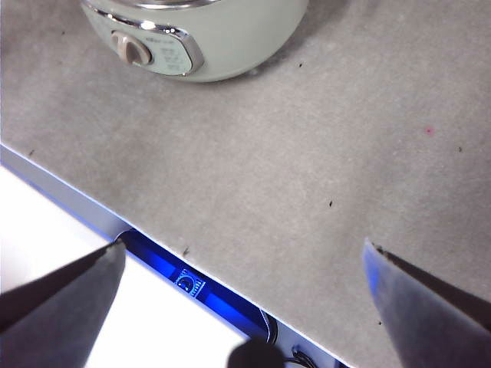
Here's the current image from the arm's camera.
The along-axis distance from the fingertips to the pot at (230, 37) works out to 0.23 m.
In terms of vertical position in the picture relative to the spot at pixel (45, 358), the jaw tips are further up.
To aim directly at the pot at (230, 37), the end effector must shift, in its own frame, up.
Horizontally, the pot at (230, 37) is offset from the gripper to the left.
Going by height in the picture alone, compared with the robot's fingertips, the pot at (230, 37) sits higher.
